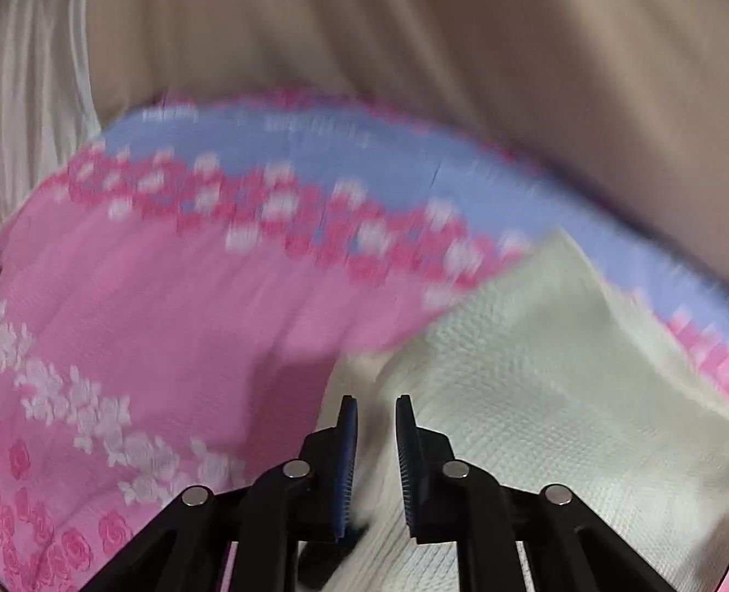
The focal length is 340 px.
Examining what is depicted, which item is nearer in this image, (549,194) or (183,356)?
(183,356)

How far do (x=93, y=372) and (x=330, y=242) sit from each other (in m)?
0.23

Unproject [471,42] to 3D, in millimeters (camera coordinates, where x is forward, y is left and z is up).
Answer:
(314, -129, 319)

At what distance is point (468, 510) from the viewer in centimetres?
5.9

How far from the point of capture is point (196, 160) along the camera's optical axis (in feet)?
1.17

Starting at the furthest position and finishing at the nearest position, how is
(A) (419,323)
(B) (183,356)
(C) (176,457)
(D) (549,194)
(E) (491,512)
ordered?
(D) (549,194), (A) (419,323), (B) (183,356), (C) (176,457), (E) (491,512)

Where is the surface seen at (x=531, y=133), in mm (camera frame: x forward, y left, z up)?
(397, -236, 237)

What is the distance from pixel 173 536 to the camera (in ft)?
0.17

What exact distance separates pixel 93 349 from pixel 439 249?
322 millimetres

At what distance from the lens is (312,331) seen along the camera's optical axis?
0.24 metres

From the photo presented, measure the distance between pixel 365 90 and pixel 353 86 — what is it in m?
0.02

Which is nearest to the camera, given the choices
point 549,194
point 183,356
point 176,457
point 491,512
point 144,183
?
point 491,512

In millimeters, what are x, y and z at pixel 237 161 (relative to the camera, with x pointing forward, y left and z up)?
(360, 152, 164)

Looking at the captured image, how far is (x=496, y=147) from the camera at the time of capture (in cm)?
46.4

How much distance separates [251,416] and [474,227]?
275 millimetres

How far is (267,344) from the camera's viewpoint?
233 millimetres

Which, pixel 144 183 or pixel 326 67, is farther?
pixel 326 67

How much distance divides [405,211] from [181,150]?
12.27 inches

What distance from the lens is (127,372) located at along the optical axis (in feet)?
0.67

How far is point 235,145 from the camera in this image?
1.246 feet

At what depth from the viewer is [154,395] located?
0.648 feet

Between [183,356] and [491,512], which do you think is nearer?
[491,512]

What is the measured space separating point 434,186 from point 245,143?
246mm
